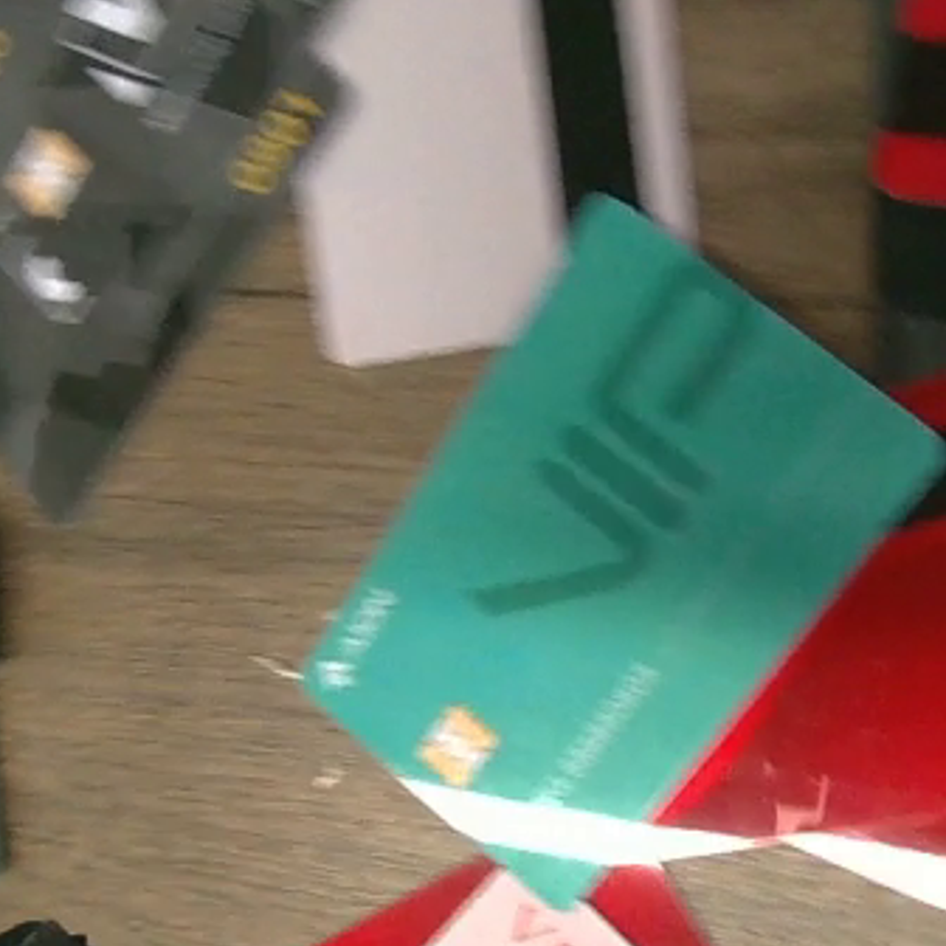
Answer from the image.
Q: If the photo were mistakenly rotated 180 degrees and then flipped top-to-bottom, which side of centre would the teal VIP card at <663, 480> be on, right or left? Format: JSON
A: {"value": "left"}
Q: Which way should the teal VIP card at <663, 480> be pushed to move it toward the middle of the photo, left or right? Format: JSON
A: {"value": "left"}
